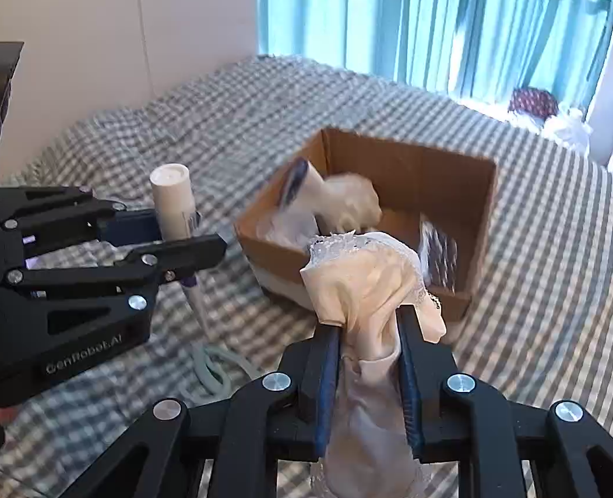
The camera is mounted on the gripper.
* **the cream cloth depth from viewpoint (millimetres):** 112
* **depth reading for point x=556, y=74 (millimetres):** 1622
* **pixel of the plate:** Not in this picture.
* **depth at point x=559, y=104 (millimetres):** 1688
